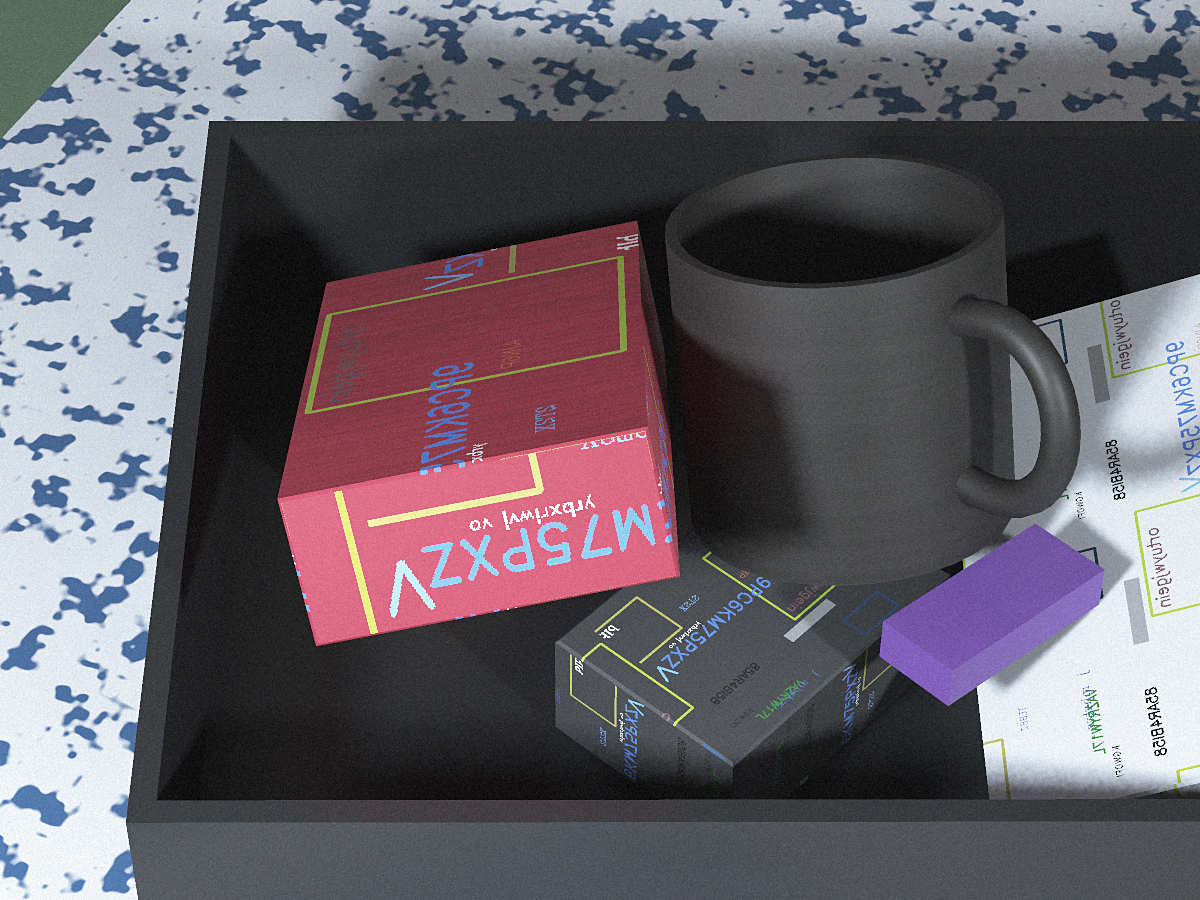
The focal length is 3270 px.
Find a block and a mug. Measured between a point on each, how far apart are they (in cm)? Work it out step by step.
Block: pixel (991, 613), depth ≈ 84.6 cm
Mug: pixel (858, 372), depth ≈ 82.4 cm
Gap in the image plane ≈ 7.2 cm
Depth gap = 84.6 − 82.4 = 2.2 cm
Straight-line distance = √(gap in the image plane² + depth gap²) = √(7.2² + 2.2²) = 7.5 cm
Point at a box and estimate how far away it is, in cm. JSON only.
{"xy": [482, 437], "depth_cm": 79.3}
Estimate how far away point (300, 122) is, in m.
0.965
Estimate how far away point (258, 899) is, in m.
0.807
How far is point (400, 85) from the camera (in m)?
1.094
